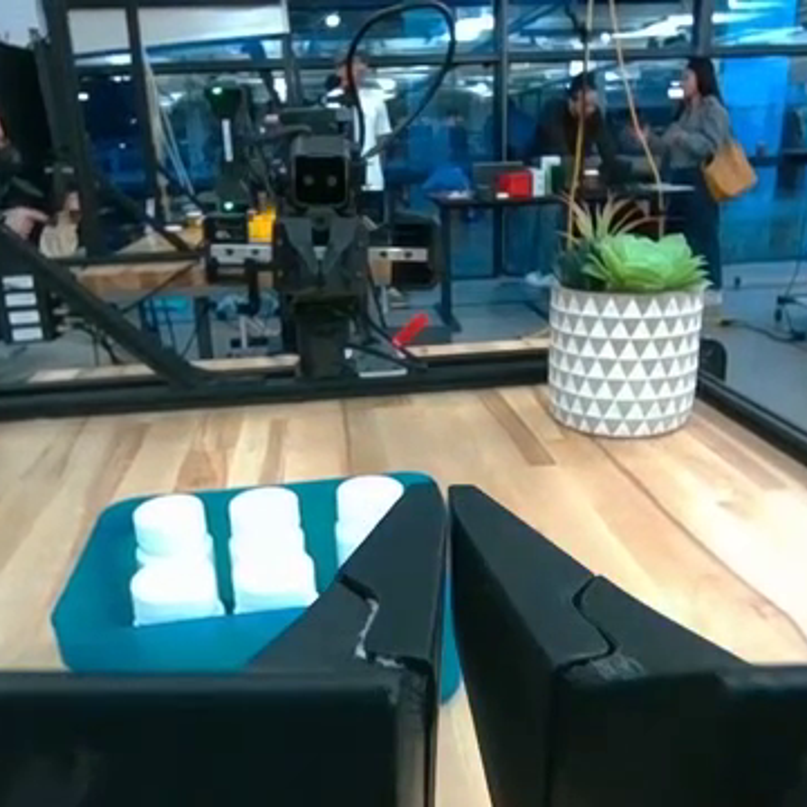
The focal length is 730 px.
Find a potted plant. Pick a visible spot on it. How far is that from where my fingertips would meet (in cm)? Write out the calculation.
Where the fingertips would meet: pixel (460, 522), depth ≈ 10.9 cm
Potted plant: pixel (628, 288), depth ≈ 60.6 cm
Ahead = object depth - fingertip depth = 60.6 - 10.9 = 49.7 cm
Right of the fingertips ≈ 18.8 cm
Down from the fingertips ≈ -11.0 cm
Distance = √(ahead² + right² + down²) = √(49.7² + 18.8² + (-11.0)²) = 54.3 cm
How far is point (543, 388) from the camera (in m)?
0.775
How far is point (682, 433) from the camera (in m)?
0.643
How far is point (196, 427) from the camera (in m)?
0.705
